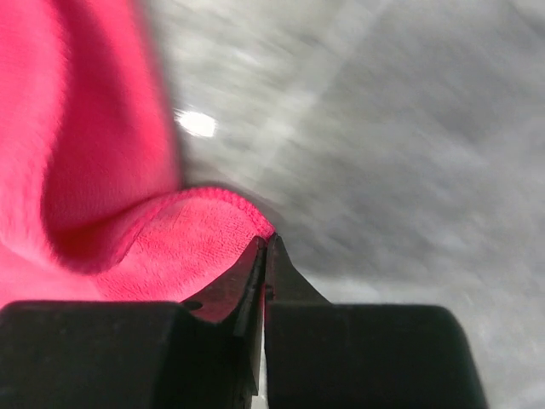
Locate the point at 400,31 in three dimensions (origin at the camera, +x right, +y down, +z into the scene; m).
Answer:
(0.040, -0.057, 0.110)

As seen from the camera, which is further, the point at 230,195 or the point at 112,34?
the point at 230,195

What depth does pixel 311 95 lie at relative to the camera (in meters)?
0.121

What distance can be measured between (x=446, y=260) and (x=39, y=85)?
17.7 cm

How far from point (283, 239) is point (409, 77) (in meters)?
0.082

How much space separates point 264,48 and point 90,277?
0.127 metres

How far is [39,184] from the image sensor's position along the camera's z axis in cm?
11.2

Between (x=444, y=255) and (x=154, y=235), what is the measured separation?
5.16 inches

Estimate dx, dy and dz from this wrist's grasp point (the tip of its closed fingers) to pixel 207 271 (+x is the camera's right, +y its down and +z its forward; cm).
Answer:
(-2.8, 1.3, 0.6)

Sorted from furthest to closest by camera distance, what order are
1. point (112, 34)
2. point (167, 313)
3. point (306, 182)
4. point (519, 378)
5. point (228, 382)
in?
point (519, 378) → point (306, 182) → point (112, 34) → point (228, 382) → point (167, 313)

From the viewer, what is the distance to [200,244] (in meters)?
0.149

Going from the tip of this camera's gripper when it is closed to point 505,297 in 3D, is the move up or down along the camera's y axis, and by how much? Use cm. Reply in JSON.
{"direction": "down", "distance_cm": 2.9}

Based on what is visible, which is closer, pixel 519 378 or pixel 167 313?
pixel 167 313

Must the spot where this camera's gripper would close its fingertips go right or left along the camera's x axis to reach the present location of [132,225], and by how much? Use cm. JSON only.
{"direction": "left", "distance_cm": 5.4}

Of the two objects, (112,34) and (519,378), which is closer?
(112,34)

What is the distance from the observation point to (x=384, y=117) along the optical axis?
0.124 meters

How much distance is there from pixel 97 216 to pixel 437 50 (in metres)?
0.138

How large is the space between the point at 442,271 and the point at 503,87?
0.084 m

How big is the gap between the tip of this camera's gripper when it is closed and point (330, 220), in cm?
3.0

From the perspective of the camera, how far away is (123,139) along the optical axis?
124mm

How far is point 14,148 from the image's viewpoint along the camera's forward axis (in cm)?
11.1

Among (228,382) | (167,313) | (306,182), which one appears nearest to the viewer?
(167,313)

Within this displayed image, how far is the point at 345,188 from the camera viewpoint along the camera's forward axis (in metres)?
0.138

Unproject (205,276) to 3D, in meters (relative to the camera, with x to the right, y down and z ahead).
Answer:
(-0.034, 0.034, 0.156)

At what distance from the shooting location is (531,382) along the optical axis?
0.196 m

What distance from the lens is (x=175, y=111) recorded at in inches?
4.89

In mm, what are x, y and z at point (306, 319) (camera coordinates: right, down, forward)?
(3, 11, 33)
